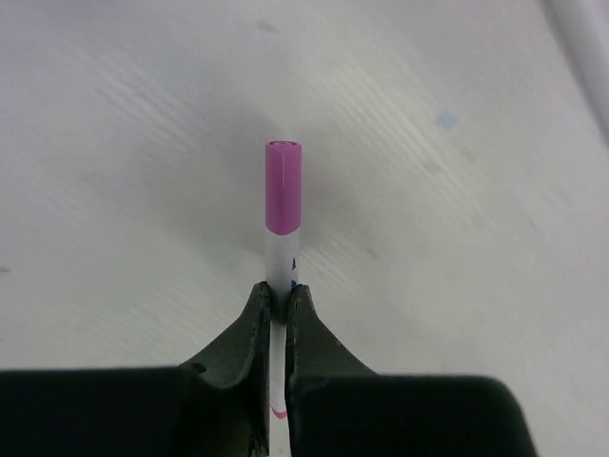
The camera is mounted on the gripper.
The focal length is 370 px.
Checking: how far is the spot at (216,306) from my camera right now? 18.0 cm
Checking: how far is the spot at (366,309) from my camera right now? 18.6 cm
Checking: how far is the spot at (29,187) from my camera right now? 15.2 cm
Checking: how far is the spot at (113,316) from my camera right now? 17.9 cm
